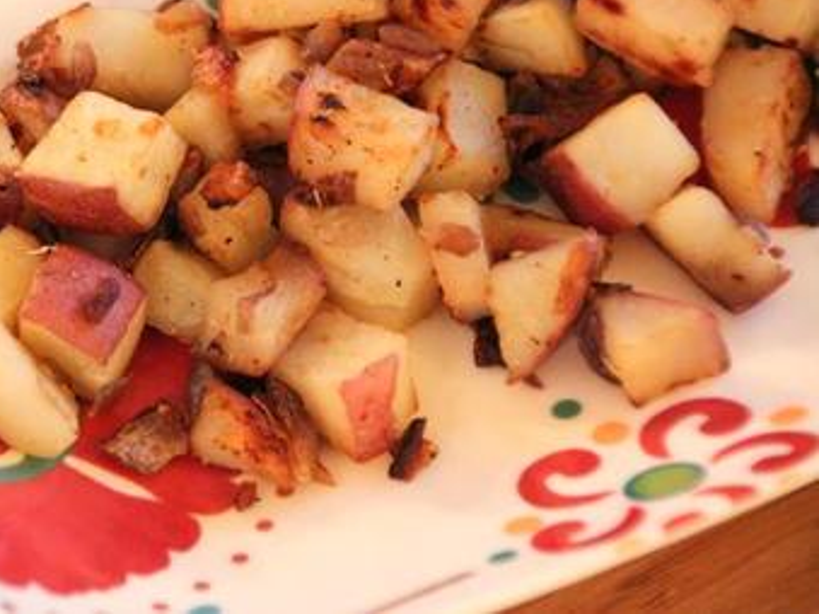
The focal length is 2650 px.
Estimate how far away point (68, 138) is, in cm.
39.7
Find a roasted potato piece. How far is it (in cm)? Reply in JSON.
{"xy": [119, 51], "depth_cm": 41.9}
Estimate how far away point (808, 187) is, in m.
0.40
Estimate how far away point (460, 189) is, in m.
0.40
